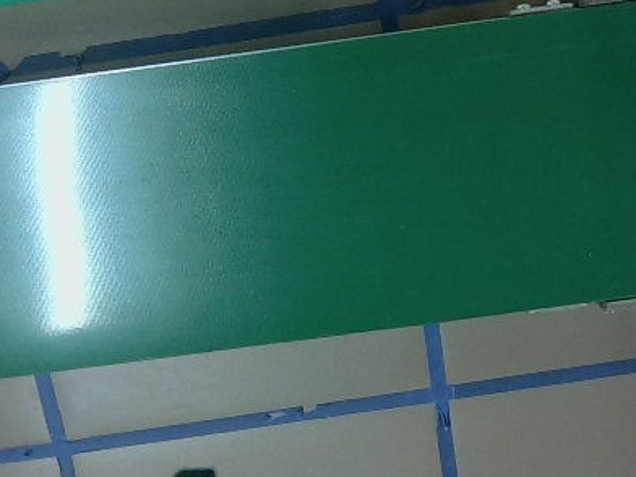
> 0.7m — is the spot at (x=190, y=289) closer than that to the camera? Return a boolean.
true
> Which is the more faraway one, the spot at (x=120, y=458) or the spot at (x=563, y=257)?
the spot at (x=120, y=458)
> What's the length of the vector from the spot at (x=120, y=458) to the spot at (x=190, y=289)? Report lengths in meters.
0.170m
> What's the distance from my viewpoint to the spot at (x=370, y=370)? Report lengths in meters.
0.479m
> Along the viewing direction, how far away is the spot at (x=94, y=283)? Report lengths in meters.
0.402m
> What's the range from the camera to the spot at (x=96, y=359)? Report lengths in meters.
0.411m
